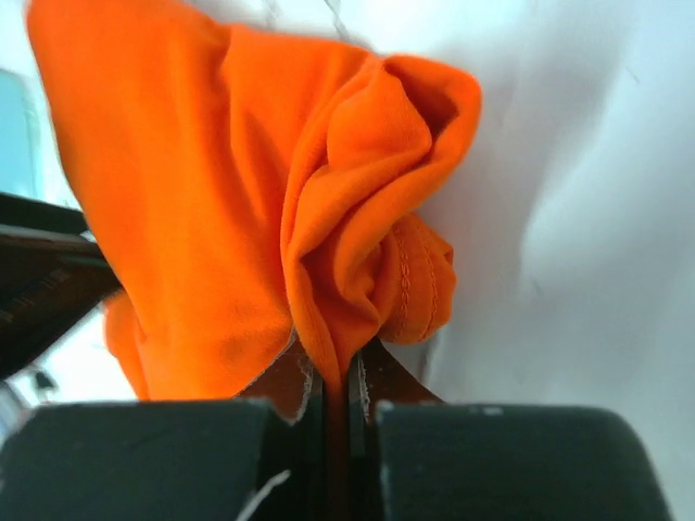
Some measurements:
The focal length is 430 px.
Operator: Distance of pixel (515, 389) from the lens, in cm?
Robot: It's roughly 12.6 centimetres from the lens.
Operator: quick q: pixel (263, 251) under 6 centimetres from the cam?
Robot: no
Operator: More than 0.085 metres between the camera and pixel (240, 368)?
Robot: yes
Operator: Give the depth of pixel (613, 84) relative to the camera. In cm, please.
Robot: 9.8 centimetres, roughly.
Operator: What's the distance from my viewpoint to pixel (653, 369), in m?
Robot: The camera is 0.104 metres from pixel (653, 369).
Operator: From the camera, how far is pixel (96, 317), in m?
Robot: 0.305 metres, roughly.
